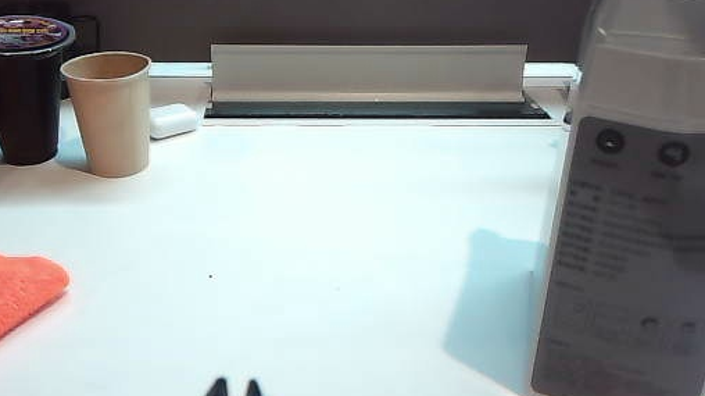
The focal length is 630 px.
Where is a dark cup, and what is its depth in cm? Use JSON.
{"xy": [17, 64], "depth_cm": 51.2}
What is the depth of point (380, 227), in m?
0.483
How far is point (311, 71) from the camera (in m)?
0.751
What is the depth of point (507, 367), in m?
0.353
